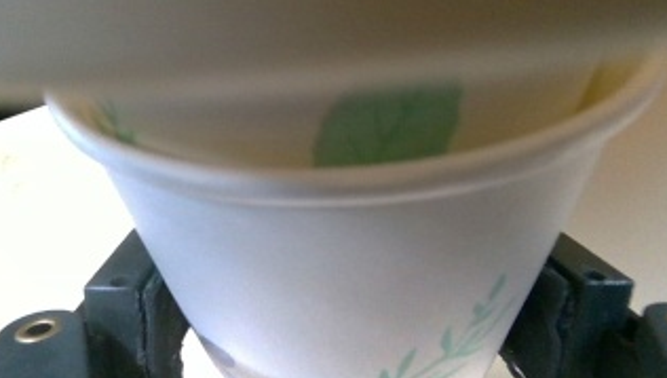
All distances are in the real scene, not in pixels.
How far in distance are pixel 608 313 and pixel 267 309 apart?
0.172ft

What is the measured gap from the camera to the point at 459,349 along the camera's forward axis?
64mm

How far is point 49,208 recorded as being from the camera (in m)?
0.281

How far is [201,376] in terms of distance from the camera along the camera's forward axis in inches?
7.14

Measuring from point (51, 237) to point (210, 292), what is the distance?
0.833 feet

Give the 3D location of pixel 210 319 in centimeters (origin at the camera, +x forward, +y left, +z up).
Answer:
(6.2, 1.7, -1.8)

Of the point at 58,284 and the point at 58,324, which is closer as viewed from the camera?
the point at 58,324

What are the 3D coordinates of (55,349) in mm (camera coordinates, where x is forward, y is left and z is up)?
(58, 37, -21)

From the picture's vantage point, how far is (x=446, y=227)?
0.155 ft

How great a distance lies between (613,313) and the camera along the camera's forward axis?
0.072 m

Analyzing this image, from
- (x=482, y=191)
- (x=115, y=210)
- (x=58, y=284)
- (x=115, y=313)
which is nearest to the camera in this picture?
(x=482, y=191)

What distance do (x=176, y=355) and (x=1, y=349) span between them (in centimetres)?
2.8

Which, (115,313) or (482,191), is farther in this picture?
(115,313)

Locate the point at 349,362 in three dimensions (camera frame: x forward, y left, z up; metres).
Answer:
(0.061, -0.002, -0.023)

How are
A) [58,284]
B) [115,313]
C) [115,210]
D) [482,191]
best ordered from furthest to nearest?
[115,210], [58,284], [115,313], [482,191]

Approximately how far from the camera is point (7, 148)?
1.122 feet

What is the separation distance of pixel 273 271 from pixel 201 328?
2.4 centimetres

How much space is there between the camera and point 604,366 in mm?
73

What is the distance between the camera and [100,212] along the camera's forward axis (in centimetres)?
27.6

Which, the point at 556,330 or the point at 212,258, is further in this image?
the point at 556,330

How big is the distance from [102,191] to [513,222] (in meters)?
0.298

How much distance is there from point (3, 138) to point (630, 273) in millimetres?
437

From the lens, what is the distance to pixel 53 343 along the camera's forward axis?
0.193 feet
